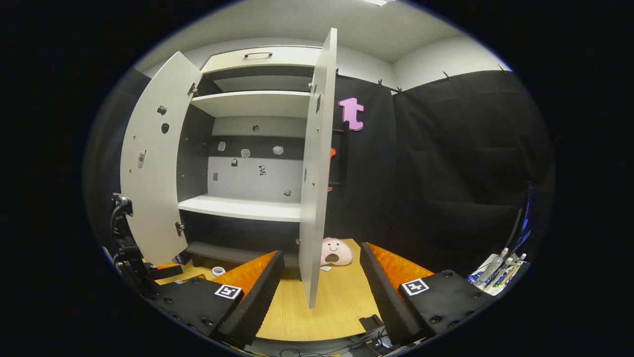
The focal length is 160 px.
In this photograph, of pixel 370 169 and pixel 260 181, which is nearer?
pixel 260 181

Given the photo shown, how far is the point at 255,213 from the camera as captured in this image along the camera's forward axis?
461mm

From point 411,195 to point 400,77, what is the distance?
4.950 ft

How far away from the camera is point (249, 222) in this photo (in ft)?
2.693

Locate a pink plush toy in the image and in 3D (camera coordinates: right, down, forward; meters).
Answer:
(336,252), at (0.085, 0.365, 0.664)

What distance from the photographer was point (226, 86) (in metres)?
0.550

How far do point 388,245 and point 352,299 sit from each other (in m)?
0.767

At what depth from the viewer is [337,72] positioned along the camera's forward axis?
0.978 meters

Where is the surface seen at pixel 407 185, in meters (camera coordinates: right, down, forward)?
(0.642, 0.026, 1.005)

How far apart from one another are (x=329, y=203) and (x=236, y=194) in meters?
0.568

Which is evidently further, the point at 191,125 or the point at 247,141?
the point at 247,141

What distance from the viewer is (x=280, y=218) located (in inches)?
18.03

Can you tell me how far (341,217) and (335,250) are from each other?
0.377m

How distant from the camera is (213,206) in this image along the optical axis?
0.473 meters

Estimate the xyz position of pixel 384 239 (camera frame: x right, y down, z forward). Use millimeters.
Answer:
(520, 504, 1090)

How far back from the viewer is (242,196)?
0.730 meters

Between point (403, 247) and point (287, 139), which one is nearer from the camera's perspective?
point (287, 139)

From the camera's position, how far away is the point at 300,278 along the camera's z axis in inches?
22.14
